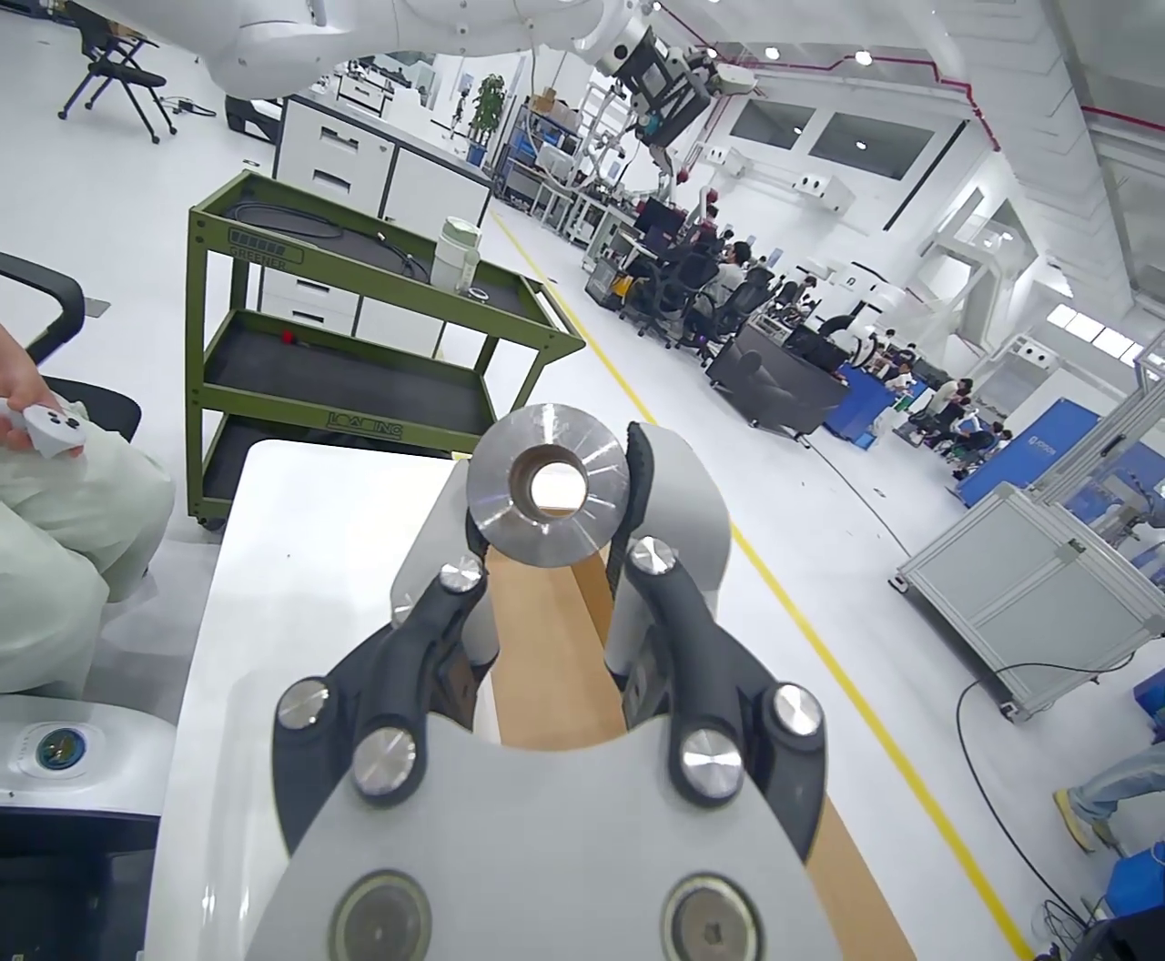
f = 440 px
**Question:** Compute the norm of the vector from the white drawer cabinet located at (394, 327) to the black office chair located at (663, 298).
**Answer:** That's roughly 3.246 m.

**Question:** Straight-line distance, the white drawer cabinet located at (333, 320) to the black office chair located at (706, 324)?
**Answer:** Roughly 3.843 m.

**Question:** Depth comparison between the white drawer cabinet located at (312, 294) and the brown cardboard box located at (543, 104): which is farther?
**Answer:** It's the brown cardboard box.

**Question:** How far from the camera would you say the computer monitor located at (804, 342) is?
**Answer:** It's about 3.833 m away.

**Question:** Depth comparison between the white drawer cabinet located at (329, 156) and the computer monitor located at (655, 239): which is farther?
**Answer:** Farther: the computer monitor

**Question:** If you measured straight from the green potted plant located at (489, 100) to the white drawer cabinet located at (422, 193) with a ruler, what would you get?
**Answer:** About 5.043 m.

